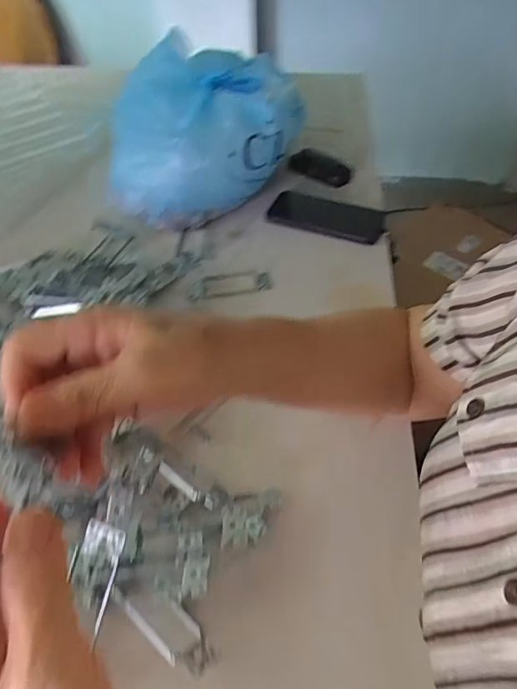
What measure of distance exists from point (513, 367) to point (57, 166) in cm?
73.3

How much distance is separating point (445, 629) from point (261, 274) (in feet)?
1.494

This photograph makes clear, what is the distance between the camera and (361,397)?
40.7cm

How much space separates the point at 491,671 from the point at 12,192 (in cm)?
82.7

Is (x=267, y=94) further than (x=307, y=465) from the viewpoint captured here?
Yes

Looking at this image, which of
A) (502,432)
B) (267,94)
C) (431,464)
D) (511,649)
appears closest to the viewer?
(511,649)

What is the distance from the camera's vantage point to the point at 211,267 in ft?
2.103

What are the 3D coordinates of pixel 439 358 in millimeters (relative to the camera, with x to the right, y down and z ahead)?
(147, 11, 393)

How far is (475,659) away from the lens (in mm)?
242

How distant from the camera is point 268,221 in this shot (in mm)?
705

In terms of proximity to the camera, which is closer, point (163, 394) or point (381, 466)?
point (163, 394)

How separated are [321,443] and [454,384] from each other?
15.3 cm

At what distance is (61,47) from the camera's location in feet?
5.756

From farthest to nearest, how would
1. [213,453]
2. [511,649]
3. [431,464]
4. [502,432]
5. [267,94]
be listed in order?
[267,94], [213,453], [431,464], [502,432], [511,649]

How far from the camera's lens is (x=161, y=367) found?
25.9 centimetres

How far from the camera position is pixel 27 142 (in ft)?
2.534

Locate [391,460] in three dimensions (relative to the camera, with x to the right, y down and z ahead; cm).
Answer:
(13.6, 11.9, 49.4)

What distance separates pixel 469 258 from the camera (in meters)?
1.245

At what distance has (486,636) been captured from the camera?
242 mm

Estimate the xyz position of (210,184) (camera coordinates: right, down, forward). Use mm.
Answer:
(-66, -218, 660)

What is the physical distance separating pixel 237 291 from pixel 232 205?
156 millimetres

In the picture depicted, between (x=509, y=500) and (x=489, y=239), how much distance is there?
1.149m

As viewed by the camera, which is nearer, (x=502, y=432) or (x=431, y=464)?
(x=502, y=432)
